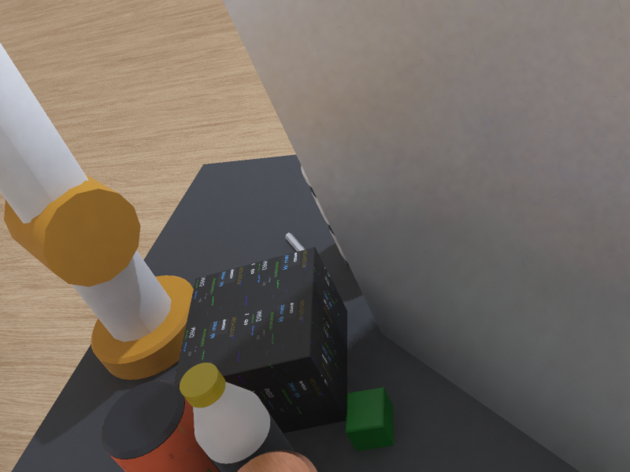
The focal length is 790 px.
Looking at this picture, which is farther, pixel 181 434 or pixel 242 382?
pixel 242 382

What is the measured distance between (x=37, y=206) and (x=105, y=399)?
9.09 inches

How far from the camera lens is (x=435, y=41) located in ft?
1.210

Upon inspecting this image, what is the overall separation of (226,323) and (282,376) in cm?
8.0

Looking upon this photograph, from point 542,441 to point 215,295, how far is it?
1.032 feet

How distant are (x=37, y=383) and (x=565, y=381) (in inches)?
78.20

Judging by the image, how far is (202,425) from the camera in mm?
565

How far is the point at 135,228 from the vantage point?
0.753 m

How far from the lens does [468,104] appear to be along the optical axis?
1.252ft

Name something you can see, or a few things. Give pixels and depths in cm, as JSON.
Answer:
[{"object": "block", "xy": [369, 419], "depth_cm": 64.3}, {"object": "bottle", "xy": [229, 419], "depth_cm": 56.1}, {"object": "box", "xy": [274, 337], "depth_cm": 66.4}]

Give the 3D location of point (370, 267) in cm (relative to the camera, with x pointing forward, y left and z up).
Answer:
(65.0, -4.6, -2.6)

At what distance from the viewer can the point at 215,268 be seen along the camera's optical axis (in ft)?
3.017

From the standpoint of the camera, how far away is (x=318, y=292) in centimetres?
70.5

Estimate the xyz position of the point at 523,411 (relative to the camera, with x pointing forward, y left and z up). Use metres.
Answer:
(0.589, -0.156, -0.132)

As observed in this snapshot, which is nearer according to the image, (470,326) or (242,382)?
(470,326)

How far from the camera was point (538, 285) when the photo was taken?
1.457 ft

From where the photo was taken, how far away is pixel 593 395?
1.570 feet

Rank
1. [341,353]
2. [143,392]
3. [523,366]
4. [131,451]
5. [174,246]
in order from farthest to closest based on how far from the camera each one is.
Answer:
[174,246] → [341,353] → [143,392] → [131,451] → [523,366]
